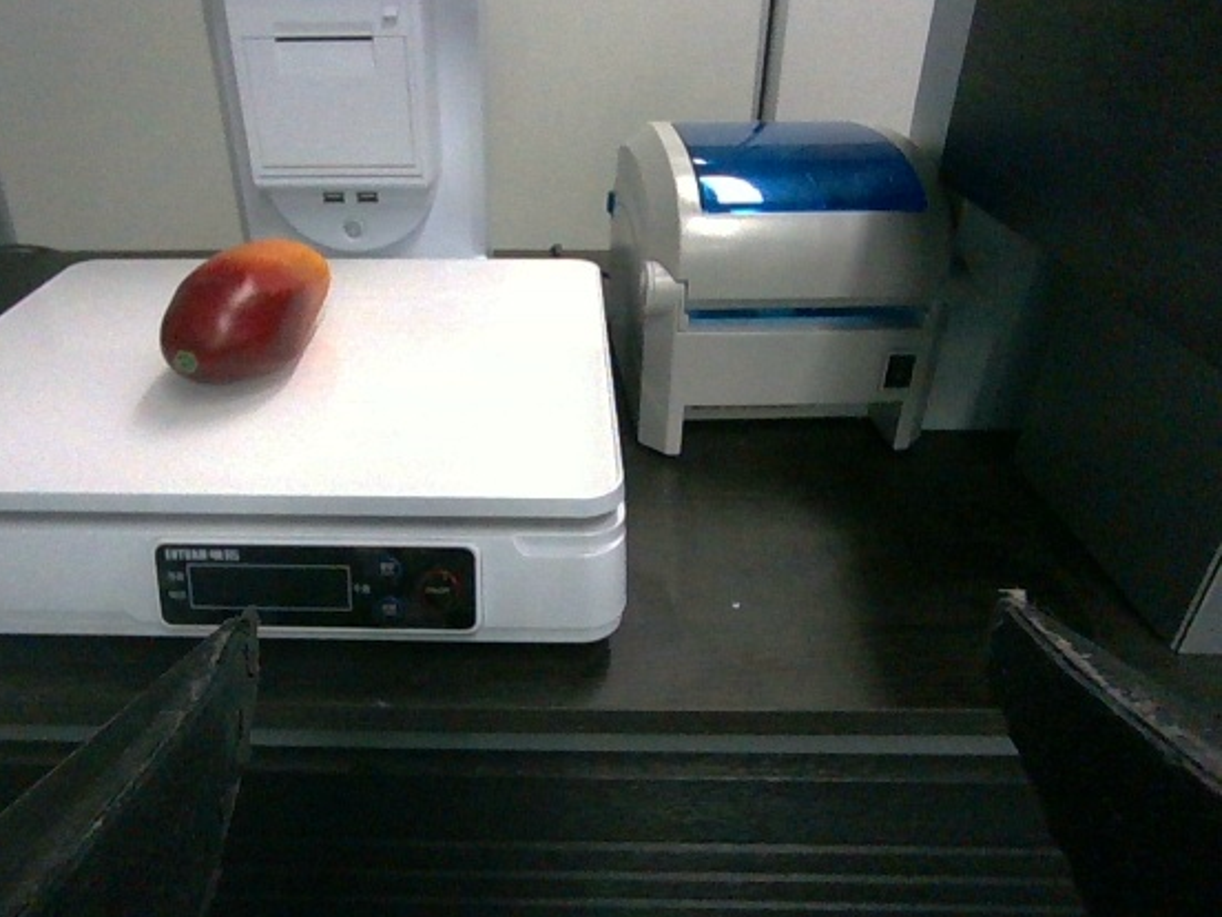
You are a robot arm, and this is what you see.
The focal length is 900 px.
Input: Does the mango measure wider than 16cm across? (Y/N)
Output: N
Input: Depth of the checkout from the viewer in cm?
Output: 40.4cm
Input: Not the pixel distance, the real one: how far is the checkout from the mango in cm?
Output: 31.3cm
